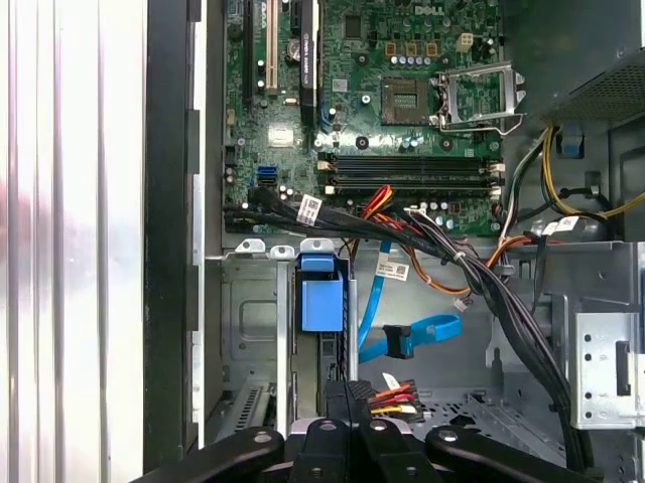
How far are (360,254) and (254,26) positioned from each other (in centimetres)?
21.9

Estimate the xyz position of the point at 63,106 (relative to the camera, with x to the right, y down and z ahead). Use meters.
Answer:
(-0.232, -0.127, 0.358)

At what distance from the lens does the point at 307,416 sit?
20.9 centimetres

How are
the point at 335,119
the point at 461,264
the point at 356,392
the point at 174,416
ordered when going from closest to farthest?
the point at 356,392, the point at 174,416, the point at 461,264, the point at 335,119

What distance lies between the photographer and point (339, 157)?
0.339 m

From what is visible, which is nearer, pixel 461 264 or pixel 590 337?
pixel 590 337

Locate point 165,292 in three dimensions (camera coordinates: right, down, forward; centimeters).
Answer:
(-7.2, 2.2, 18.6)

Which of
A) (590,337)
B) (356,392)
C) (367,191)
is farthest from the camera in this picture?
(367,191)

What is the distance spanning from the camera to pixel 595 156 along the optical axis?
366 mm

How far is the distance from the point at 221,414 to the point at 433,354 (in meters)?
0.191

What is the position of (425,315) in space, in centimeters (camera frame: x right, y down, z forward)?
(9.6, 6.3, 36.4)

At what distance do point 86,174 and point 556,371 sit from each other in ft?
1.308

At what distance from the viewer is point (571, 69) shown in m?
0.271

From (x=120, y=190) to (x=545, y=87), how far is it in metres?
0.363

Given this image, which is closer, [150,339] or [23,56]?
[150,339]

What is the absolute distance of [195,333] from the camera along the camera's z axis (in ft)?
0.634

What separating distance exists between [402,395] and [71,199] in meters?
0.327

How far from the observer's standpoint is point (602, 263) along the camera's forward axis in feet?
0.763

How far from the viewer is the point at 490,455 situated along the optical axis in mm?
100

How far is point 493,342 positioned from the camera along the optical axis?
0.306 metres

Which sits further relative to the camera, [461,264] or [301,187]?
[301,187]

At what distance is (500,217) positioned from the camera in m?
0.345

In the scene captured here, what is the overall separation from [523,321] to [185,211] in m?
0.221
